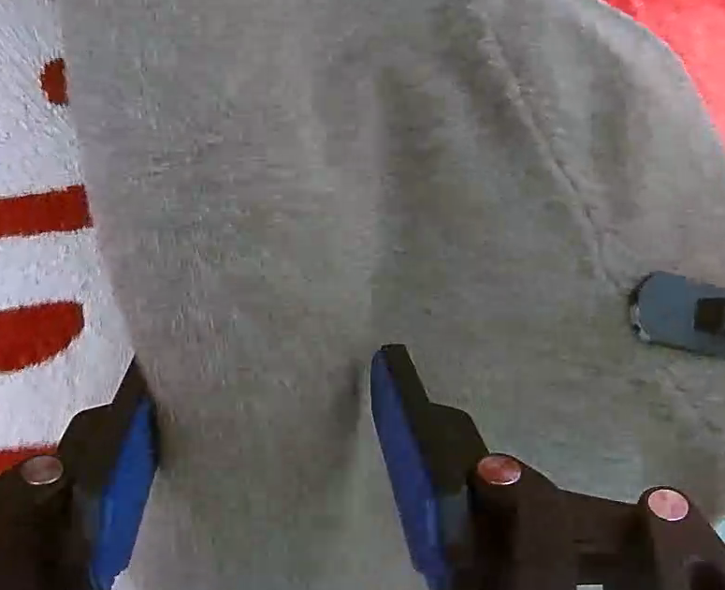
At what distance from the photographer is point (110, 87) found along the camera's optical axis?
12.5cm

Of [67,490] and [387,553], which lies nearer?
[67,490]

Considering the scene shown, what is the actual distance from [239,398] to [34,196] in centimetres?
9.7

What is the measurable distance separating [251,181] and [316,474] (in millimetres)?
80

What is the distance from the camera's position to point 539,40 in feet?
0.632

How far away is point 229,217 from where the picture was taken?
0.470 feet

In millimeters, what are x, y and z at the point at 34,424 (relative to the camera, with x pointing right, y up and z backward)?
(-104, -46, -163)

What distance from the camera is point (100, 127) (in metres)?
0.125

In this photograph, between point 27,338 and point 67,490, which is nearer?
point 67,490

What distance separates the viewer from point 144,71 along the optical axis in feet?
0.421

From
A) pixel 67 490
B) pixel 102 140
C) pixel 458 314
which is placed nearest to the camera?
pixel 67 490

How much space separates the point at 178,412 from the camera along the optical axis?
0.132m

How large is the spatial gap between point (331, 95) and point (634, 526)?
14.2cm

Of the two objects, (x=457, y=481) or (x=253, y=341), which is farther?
(x=253, y=341)

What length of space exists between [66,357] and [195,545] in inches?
3.11

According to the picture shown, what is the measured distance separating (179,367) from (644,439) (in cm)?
16.3

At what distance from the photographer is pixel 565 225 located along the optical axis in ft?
0.626

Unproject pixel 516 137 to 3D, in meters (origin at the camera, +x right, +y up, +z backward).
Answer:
(0.054, 0.052, -0.188)

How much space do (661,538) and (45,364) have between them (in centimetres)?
17.4

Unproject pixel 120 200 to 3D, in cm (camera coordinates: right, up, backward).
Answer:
(-5.8, 2.2, -12.9)

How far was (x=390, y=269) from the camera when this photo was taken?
17.7 cm

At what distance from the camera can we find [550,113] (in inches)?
7.51

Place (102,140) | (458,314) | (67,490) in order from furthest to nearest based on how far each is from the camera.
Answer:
(458,314), (102,140), (67,490)
